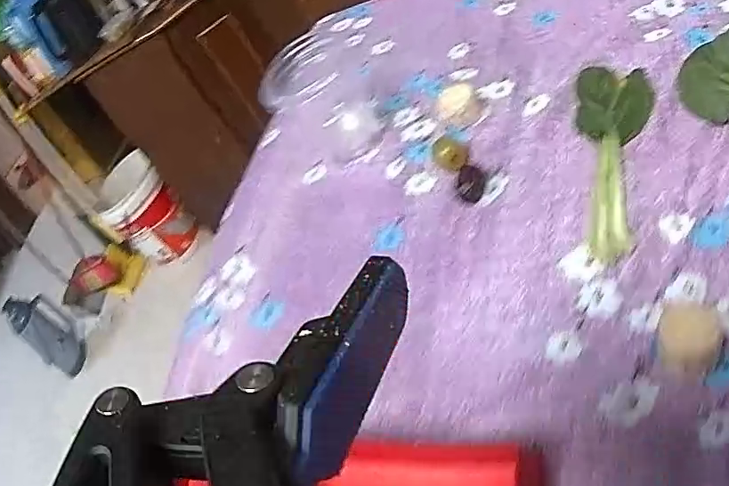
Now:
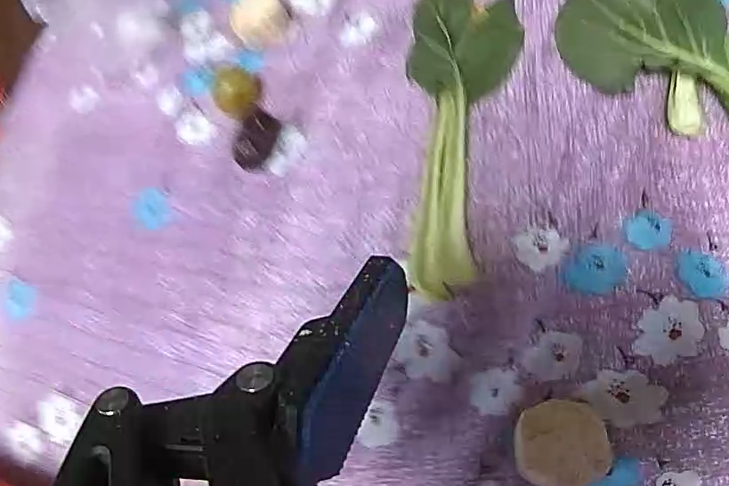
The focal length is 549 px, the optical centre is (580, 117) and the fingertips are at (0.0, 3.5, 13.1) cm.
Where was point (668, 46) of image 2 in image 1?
out of view
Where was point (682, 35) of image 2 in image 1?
out of view
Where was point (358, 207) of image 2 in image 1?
[550, 216]
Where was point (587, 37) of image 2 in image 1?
[699, 88]
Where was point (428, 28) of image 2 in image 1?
[588, 96]
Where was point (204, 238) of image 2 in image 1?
[435, 250]
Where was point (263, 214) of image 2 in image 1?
[479, 230]
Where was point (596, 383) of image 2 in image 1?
[716, 307]
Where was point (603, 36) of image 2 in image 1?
[710, 85]
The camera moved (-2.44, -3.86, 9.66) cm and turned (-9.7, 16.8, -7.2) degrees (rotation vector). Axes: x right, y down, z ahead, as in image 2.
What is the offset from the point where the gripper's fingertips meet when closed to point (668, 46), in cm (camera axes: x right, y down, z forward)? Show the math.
Same point in image 1: out of view, so can't triangulate
Estimated depth ≈ 24.8 cm
Right of the camera = (x - centre x) * depth / focal length = (668 - 580) * 24.8 / 549 = 4.0 cm
Down from the camera = (y - centre y) * depth / focal length = (46 - 117) * 24.8 / 549 = -3.2 cm
From the fingertips = (right, down, depth) - fingertips = (4.0, -3.2, 24.8) - (0.0, 3.5, 13.1) = (4.0, -6.7, 11.7) cm
Between the fingers? no
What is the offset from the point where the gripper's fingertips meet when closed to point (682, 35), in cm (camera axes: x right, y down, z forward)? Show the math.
Same point in image 1: out of view, so can't triangulate
Estimated depth ≈ 25.0 cm
Right of the camera = (x - centre x) * depth / focal length = (682 - 580) * 25.0 / 549 = 4.6 cm
Down from the camera = (y - centre y) * depth / focal length = (35 - 117) * 25.0 / 549 = -3.7 cm
From the fingertips = (right, down, depth) - fingertips = (4.6, -3.7, 25.0) - (0.0, 3.5, 13.1) = (4.6, -7.2, 11.9) cm
Between the fingers? no
